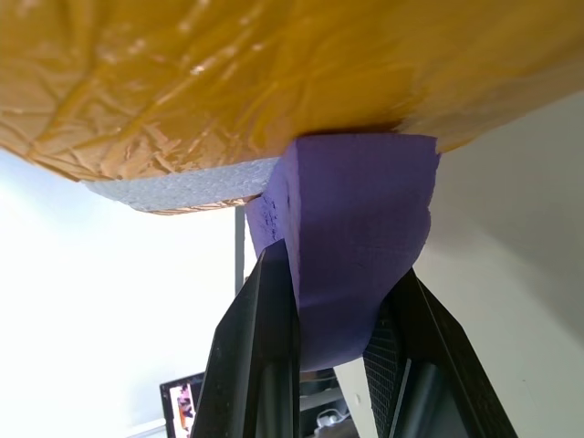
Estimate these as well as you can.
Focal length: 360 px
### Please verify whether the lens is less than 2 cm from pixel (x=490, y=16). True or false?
False

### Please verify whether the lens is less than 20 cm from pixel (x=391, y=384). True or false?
True

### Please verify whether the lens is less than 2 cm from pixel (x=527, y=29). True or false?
False

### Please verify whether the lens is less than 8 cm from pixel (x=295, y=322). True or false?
True

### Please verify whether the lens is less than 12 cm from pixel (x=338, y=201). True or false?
True

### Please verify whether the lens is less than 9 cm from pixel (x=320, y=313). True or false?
True

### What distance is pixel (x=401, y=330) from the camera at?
I'd say 6.3 cm.

